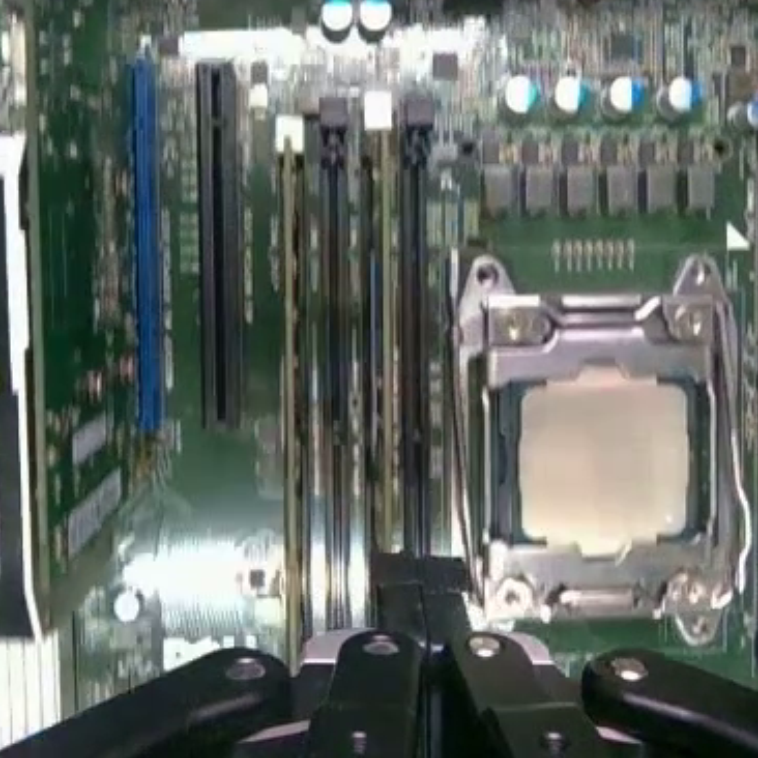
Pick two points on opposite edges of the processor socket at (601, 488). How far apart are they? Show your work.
Physical size ≈ 8.3 cm
Edges: (601, 295), (601, 616)
Apparent size = 616 - 295 = 321 px
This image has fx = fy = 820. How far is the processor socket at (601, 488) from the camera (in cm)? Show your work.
Depth = focal length × physical size / apparent size = 820 × 8.3 / 321 = 21.2 cm
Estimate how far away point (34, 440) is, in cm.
14.0
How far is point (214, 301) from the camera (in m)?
0.206
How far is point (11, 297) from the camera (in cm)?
13.8
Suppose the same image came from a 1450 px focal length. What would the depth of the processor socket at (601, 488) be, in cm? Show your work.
Depth = focal length × physical size / apparent size = 1450 × 8.3 / 321 = 37.5 cm
